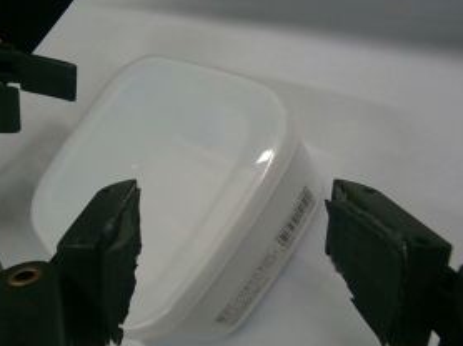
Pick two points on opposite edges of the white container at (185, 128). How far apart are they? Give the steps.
Real size: about 12.9 cm
Opposite edges: (78, 127), (278, 272)
Size in pixels = sqrt((278 - 78)^2 + (272 - 127)^2) = 247 px
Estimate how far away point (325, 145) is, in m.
0.191
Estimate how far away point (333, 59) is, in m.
0.213
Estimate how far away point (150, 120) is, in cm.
17.0
